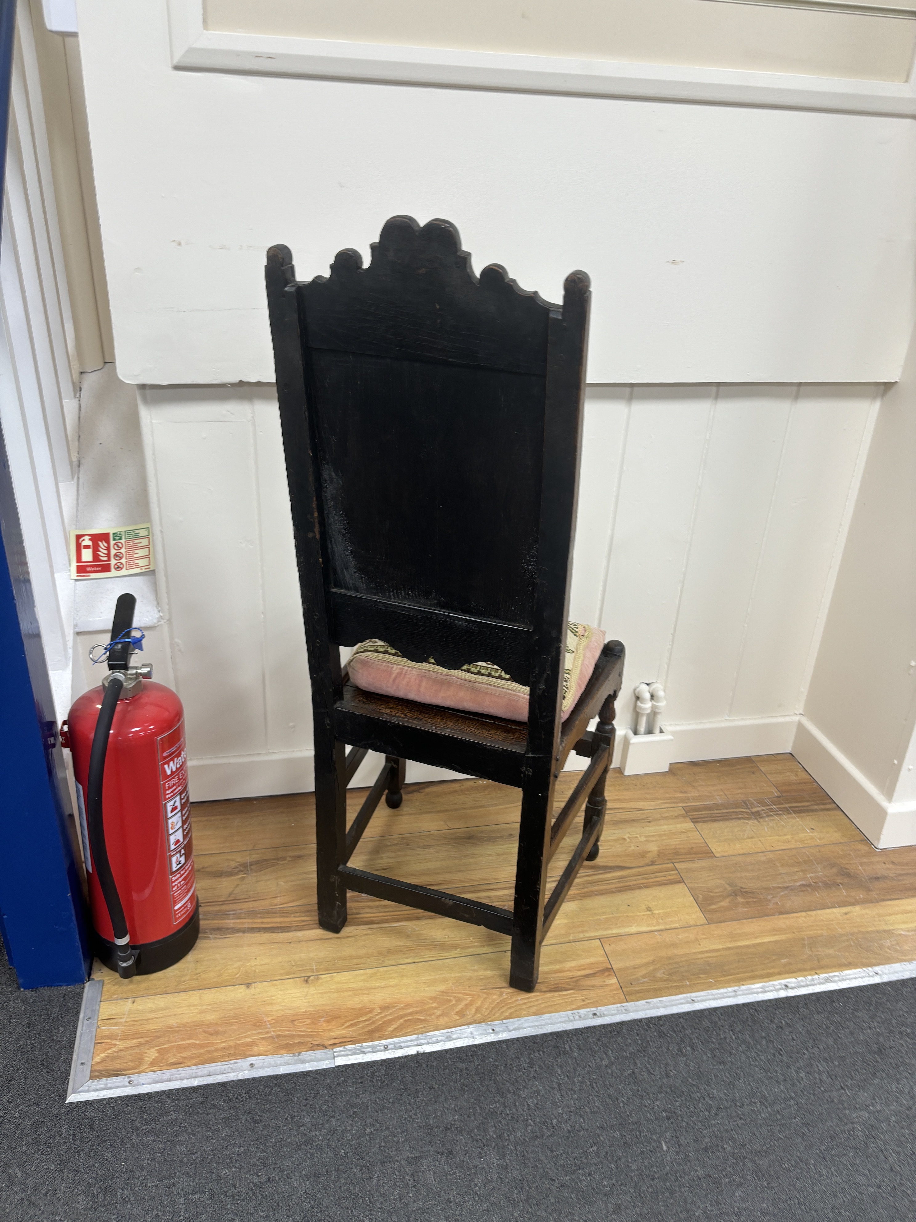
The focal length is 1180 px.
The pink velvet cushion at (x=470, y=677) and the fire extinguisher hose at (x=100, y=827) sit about 2.0 feet from each other.
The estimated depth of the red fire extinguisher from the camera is 6.0 feet.
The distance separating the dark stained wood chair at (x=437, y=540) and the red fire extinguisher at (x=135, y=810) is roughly 2.1 feet.
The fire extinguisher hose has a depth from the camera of 5.8 feet.
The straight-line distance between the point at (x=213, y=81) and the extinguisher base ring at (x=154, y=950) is 4.5 feet.
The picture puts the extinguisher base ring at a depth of 6.3 feet.
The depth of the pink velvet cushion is 6.0 feet.
